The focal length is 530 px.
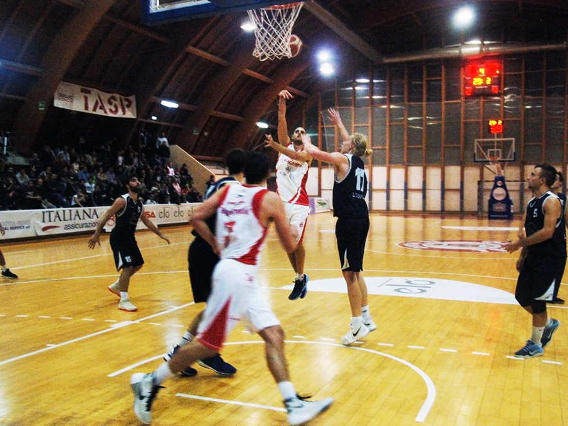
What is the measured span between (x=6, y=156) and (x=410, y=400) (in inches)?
798

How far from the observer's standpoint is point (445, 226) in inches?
847

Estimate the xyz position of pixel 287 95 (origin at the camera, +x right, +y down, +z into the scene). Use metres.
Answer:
(0.03, -1.24, 5.66)

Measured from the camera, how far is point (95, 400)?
4066 millimetres

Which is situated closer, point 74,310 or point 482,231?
point 74,310

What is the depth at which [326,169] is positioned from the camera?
34.2 metres

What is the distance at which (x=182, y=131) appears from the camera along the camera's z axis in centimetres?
2992

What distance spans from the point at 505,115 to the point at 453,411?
29756 mm

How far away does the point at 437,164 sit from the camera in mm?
31594

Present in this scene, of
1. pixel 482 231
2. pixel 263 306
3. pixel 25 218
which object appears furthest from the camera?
pixel 482 231

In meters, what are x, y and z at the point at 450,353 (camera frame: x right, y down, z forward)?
(1.60, 1.35, 5.10)

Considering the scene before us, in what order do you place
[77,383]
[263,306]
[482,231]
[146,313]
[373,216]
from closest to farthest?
[263,306], [77,383], [146,313], [482,231], [373,216]

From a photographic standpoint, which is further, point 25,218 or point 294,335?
point 25,218

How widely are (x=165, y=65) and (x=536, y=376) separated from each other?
22.8m

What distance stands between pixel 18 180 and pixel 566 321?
17.5 m

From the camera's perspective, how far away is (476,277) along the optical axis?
9414 mm

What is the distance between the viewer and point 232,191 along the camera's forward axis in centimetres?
356

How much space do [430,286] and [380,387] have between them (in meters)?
4.63

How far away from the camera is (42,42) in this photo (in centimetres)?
2065

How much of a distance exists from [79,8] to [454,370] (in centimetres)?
1944

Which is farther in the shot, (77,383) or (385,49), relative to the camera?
(385,49)

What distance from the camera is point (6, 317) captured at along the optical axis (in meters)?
6.87

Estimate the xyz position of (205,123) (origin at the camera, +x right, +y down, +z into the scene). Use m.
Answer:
(-4.48, -5.15, 30.77)
